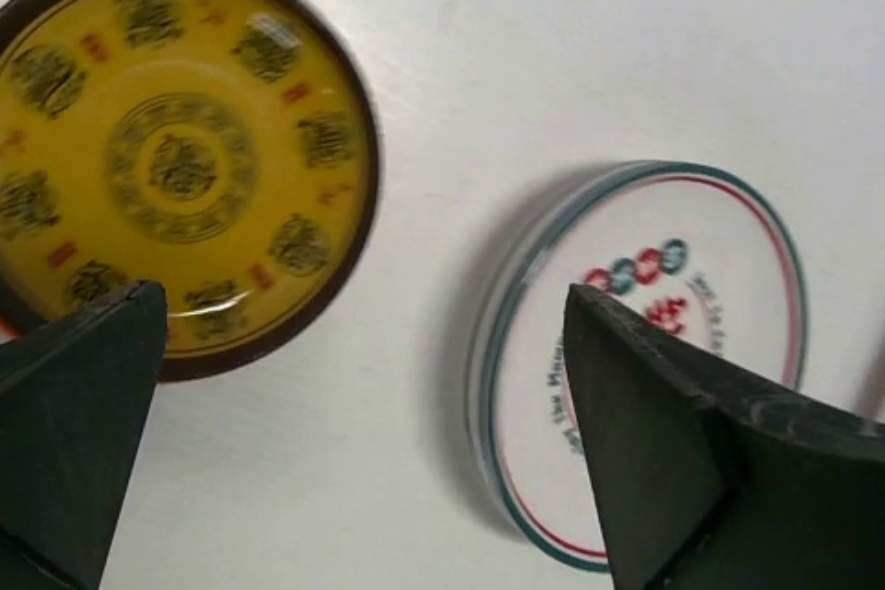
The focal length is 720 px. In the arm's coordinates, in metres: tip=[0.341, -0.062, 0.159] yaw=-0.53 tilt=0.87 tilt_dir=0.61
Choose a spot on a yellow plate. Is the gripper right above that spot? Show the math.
Yellow plate: at (156, 160)
Where the gripper would land: (216, 225)
Gap right in the image: about -0.021 m
Gap up in the image: about 0.025 m
Image right, in the arm's axes = (cos(yaw), sin(yaw)) = (cos(-0.53), sin(-0.53)) = (0.863, -0.506)
Image up, in the arm's axes = (-sin(yaw), cos(yaw)) = (0.506, 0.863)
Move = gap right * image right + gap up * image up = -0.021 * (0.863, -0.506) + 0.025 * (0.506, 0.863) = (-0.005, 0.032) m
New position = tip + move = (0.341, -0.062) + (-0.005, 0.032) = (0.336, -0.030) m
Distance to move = sqrt((-0.005)^2 + 0.032^2) = 0.032 m
Lined up (within 0.02 m)? 0.032 >= 0.02, so no
